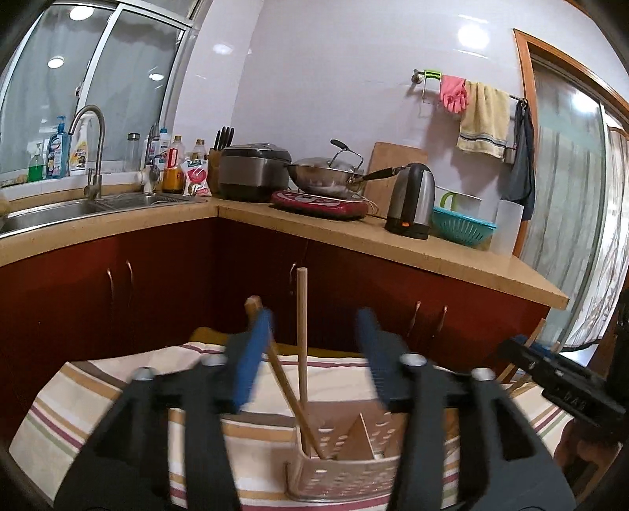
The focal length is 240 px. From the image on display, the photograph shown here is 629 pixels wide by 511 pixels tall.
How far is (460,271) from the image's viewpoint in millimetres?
502

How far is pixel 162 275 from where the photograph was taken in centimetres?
62.2

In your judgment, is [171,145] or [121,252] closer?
[121,252]

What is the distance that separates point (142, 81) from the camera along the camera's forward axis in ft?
2.706

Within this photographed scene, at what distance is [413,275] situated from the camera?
561 mm

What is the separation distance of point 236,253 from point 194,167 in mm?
492

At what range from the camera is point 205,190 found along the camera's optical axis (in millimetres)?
949

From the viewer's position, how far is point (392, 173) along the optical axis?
670 millimetres

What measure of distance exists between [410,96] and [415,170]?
2.049ft

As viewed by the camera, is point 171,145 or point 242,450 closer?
point 242,450

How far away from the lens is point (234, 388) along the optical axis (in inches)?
2.54

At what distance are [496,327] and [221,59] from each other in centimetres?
186.7

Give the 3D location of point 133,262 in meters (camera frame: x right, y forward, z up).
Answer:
(-0.485, 0.517, -0.024)

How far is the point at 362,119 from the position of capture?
3.462 feet

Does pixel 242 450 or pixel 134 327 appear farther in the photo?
pixel 134 327

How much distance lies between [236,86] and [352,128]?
89.4 centimetres

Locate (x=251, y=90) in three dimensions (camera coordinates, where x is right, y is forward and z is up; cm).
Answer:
(-40.7, 126.8, 105.5)
